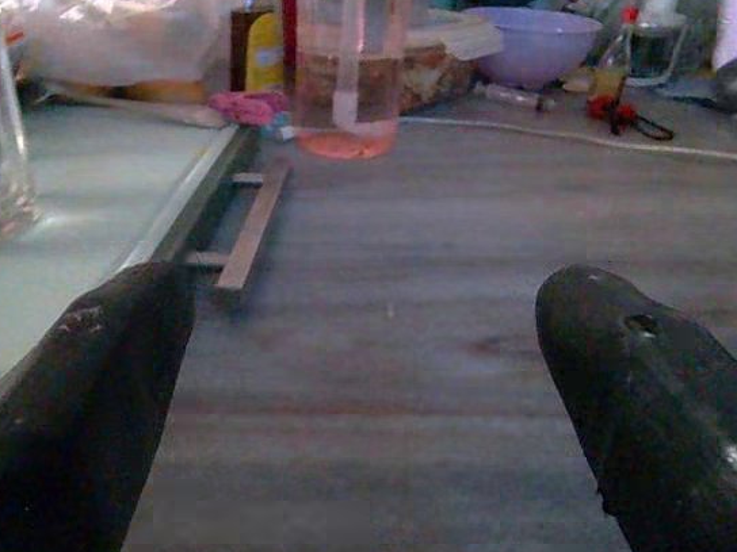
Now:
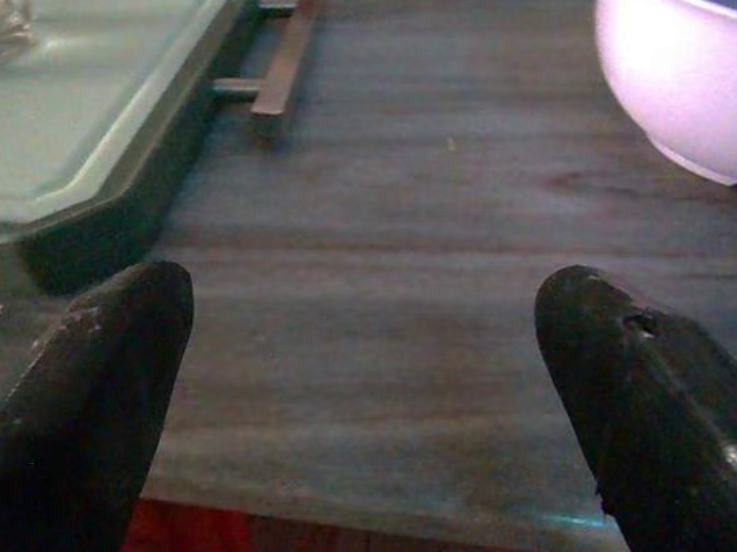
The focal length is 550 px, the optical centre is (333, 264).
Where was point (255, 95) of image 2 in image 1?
[223, 266]
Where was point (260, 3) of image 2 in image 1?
[234, 178]
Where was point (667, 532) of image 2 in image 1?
on the gripper
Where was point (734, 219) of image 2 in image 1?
hidden
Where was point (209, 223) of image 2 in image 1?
hidden
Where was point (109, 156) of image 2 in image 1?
hidden
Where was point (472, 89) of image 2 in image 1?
[412, 257]
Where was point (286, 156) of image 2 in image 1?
[247, 321]
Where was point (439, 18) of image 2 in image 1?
[390, 187]
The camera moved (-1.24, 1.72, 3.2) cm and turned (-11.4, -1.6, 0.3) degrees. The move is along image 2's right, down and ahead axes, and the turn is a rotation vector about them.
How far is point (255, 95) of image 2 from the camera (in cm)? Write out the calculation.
In image 1: (223, 266)
Lens distortion: small
Corrected for the turn = (223, 266) rotated by (11.4, 1.6, -0.3) degrees = (237, 156)
Shift in y = 156 - 95 = 61 px
Pixels from centre = 156 - 264 = -108 px
Depth = (focal length * move down - pixels from centre * move ahead) / shift = (550 * 1.72 - (-108) * 3.2) / 61 = (946 - (-345.6)) / 61 = 1291.6 / 61 = 21.2 cm
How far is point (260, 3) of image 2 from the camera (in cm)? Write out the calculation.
In image 1: (234, 178)
Lens distortion: small
Corrected for the turn = (234, 178) rotated by (11.4, 1.6, -0.3) degrees = (244, 62)
Shift in y = 62 - 3 = 59 px
Pixels from centre = 62 - 264 = -202 px
Depth = (focal length * move down - pixels from centre * move ahead) / shift = (550 * 1.72 - (-202) * 3.2) / 59 = (946 - (-646.4)) / 59 = 1592.4 / 59 = 27.0 cm
